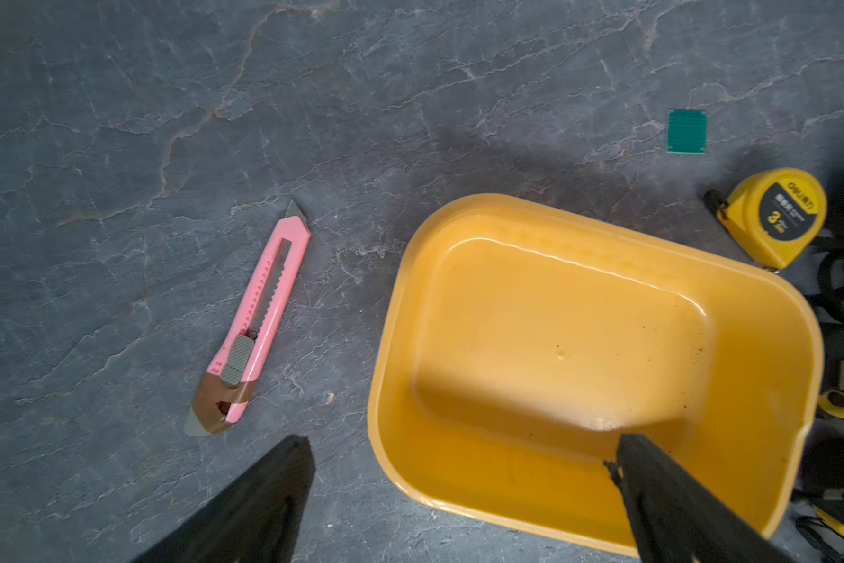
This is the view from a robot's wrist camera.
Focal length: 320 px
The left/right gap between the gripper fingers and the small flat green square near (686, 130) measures 17.1 cm to the right.
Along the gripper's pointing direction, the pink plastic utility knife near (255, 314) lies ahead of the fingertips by 12.5 cm.
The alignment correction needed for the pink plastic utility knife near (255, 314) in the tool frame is 14.0 cm to the left and 3.4 cm down.
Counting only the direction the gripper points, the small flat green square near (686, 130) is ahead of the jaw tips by 19.5 cm.
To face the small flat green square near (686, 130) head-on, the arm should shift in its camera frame up.
